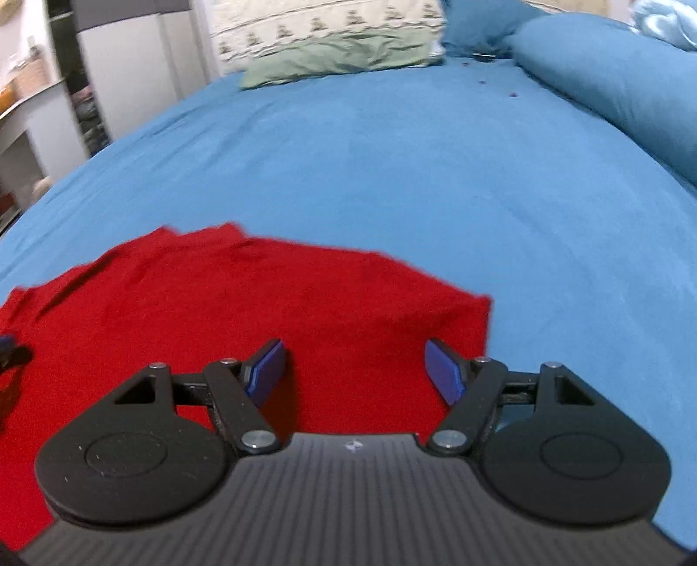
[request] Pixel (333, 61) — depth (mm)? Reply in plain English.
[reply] In camera coordinates, pixel (333, 61) has a depth of 783 millimeters.
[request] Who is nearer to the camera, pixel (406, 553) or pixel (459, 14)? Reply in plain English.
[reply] Checking pixel (406, 553) against pixel (459, 14), the one with less depth is pixel (406, 553).
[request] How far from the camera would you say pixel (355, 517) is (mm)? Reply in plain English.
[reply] From the viewpoint of this photo, pixel (355, 517) is 40 millimeters away.
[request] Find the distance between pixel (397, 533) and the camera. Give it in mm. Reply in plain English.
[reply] From the lens, pixel (397, 533) is about 37 millimeters away.
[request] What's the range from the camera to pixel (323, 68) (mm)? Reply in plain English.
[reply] Measured from the camera, pixel (323, 68) is 794 millimeters away.
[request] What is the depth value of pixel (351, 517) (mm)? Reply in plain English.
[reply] From the look of it, pixel (351, 517) is 40 millimeters from the camera.
